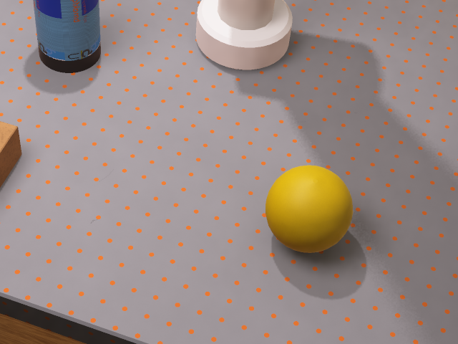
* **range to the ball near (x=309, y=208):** 26.7 in
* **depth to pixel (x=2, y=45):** 33.5 in
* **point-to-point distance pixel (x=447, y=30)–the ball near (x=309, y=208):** 12.8 in
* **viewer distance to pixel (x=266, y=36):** 32.8 in
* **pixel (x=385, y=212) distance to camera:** 29.9 in
